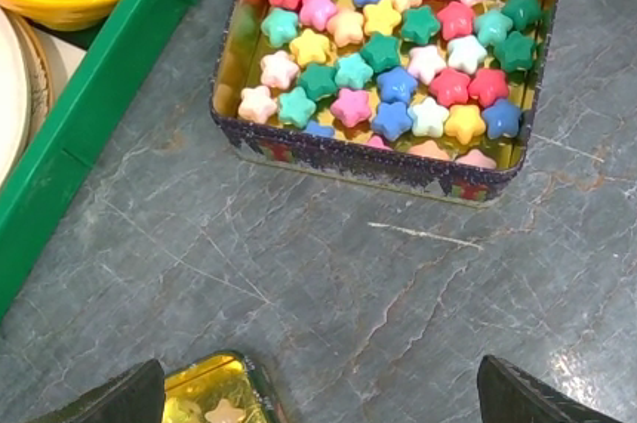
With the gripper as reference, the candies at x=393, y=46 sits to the right.
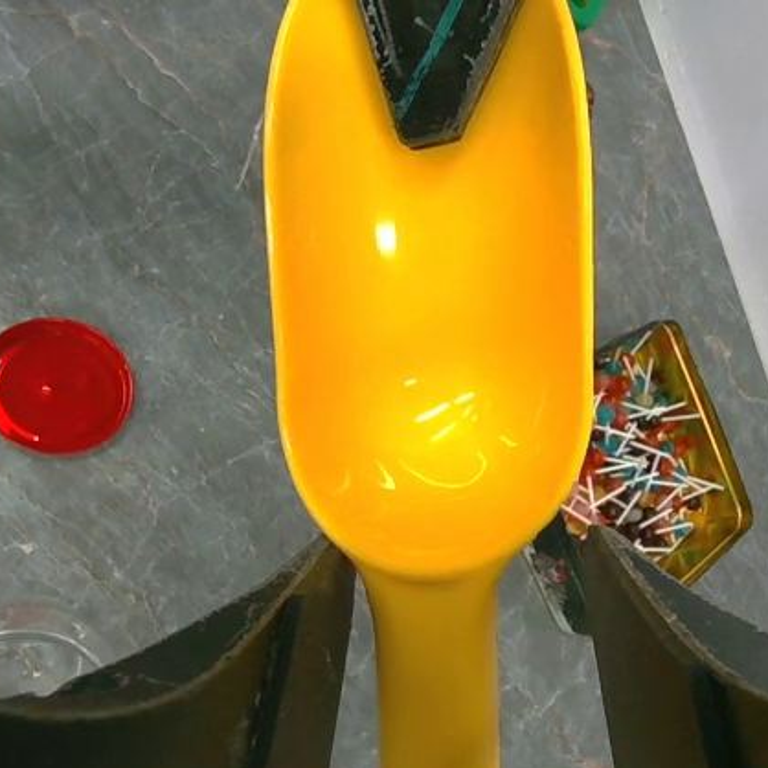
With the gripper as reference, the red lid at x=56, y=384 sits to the left.
